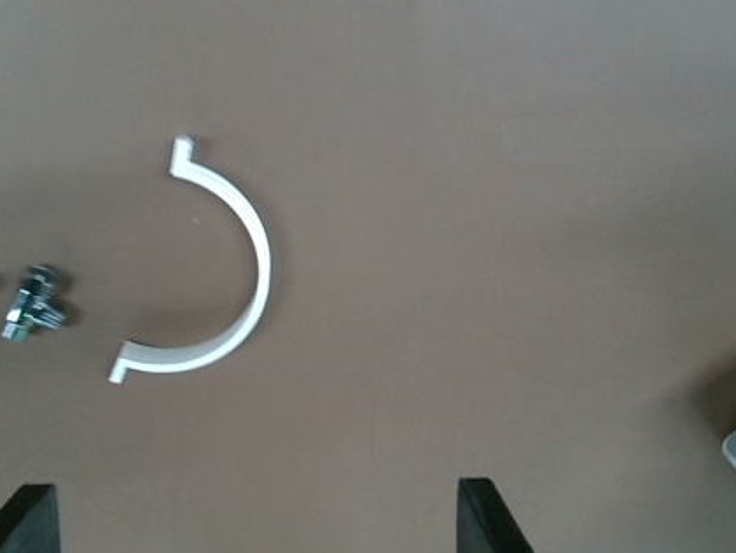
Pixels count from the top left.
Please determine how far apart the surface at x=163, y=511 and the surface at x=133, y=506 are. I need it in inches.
1.0 in
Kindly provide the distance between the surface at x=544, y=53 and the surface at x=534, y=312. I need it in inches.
7.7 in
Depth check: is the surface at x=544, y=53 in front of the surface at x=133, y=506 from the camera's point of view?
yes
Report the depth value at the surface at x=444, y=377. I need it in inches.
21.7 in
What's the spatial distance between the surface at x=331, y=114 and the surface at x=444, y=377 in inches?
8.9 in
